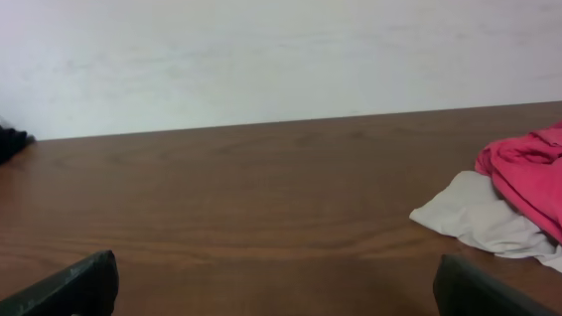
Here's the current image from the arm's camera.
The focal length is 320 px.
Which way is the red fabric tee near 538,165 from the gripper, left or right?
Right
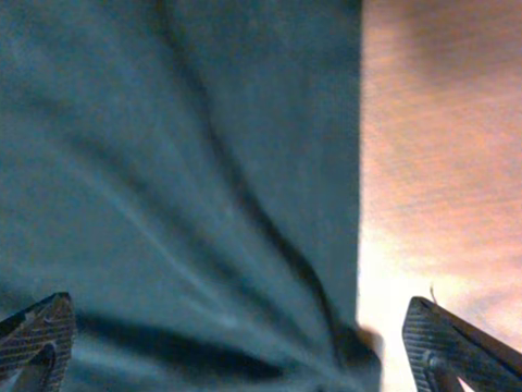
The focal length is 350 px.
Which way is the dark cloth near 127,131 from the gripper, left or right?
Left
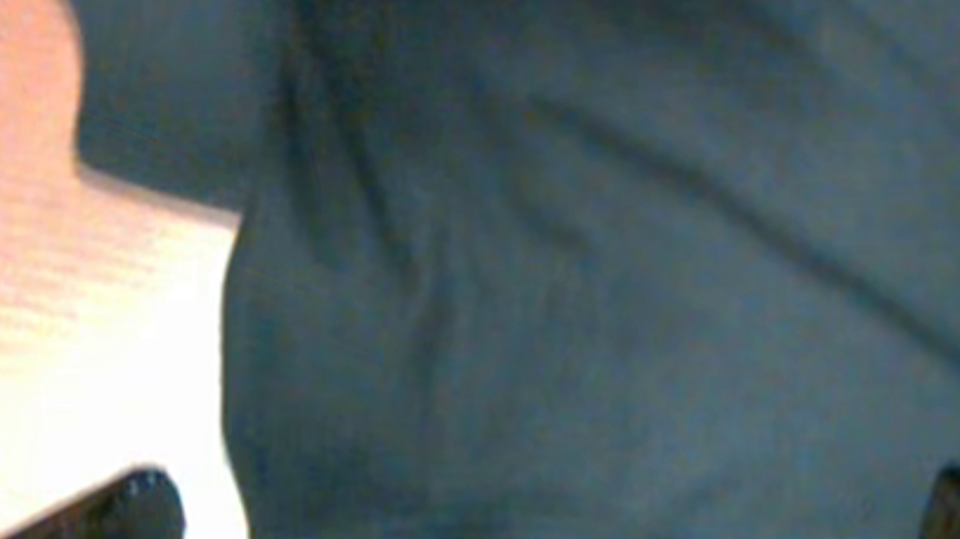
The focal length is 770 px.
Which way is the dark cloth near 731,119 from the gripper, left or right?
Right
